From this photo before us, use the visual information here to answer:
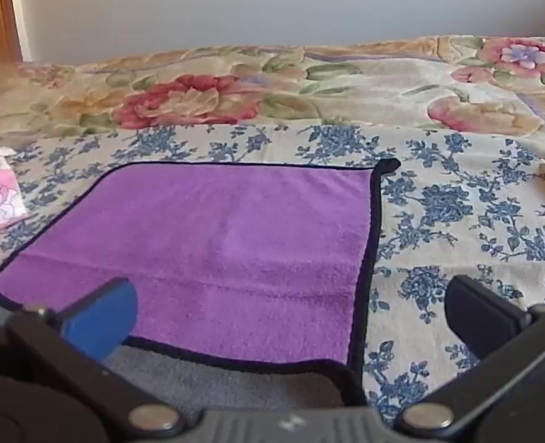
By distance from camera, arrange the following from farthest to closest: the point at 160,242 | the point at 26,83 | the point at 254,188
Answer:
the point at 26,83, the point at 254,188, the point at 160,242

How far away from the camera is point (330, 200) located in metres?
0.390

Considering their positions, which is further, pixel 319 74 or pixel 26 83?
pixel 26 83

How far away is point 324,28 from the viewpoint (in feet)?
5.064

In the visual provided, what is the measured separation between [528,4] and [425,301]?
1.537 metres

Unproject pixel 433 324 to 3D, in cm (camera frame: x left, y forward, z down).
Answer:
(-9.5, 26.3, 6.3)

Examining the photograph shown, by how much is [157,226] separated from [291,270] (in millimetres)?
126

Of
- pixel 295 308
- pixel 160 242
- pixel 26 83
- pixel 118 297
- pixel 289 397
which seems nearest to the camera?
pixel 118 297

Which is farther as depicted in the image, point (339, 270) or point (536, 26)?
point (536, 26)

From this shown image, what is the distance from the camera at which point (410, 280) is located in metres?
0.294

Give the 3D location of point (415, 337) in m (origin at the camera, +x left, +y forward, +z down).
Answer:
(-0.082, 0.256, 0.068)

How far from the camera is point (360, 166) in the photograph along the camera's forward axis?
45.5cm

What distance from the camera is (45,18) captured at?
1.705 metres

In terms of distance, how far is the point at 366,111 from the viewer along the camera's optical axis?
617 mm

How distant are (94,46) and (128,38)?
16.9cm

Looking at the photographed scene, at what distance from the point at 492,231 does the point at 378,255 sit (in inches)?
3.77

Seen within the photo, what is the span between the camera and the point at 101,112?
2.382ft

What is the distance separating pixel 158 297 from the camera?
30.0cm

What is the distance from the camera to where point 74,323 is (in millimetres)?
95

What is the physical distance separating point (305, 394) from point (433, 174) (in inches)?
11.26

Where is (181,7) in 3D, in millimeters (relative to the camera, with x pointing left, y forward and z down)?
(347, 1591, -790)

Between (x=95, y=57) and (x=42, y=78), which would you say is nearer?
(x=42, y=78)

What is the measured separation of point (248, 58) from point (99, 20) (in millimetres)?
1148
